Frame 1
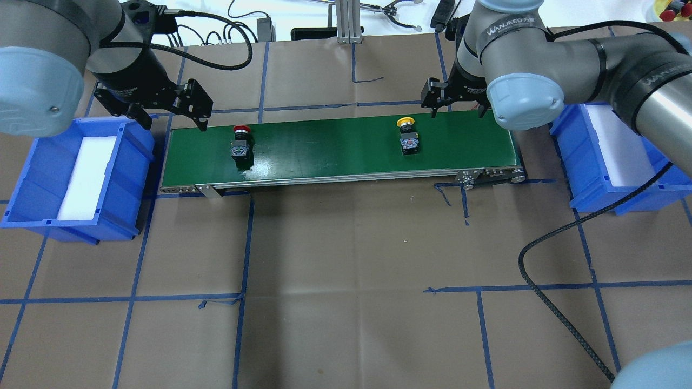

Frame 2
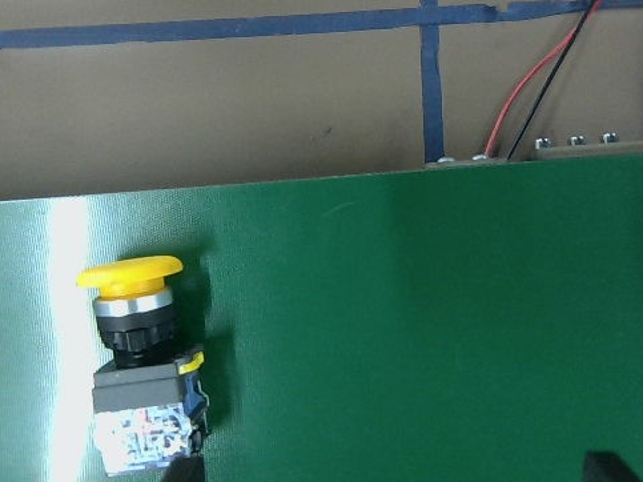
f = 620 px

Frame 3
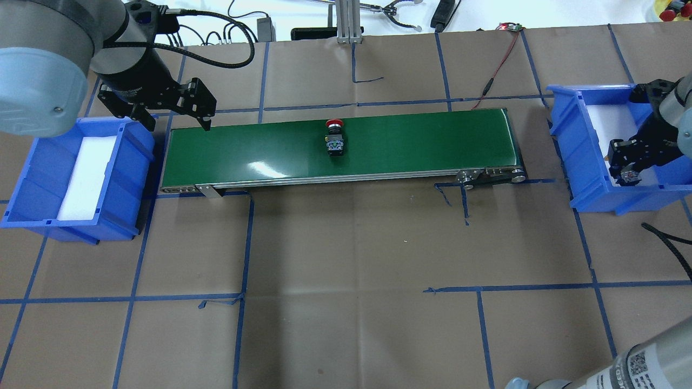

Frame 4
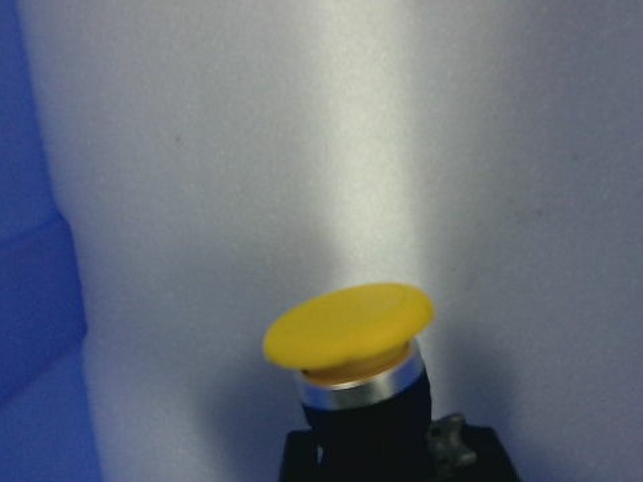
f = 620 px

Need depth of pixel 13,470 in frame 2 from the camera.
About 263 mm
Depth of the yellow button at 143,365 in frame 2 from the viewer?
About 243 mm
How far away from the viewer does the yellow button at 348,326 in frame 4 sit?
About 144 mm
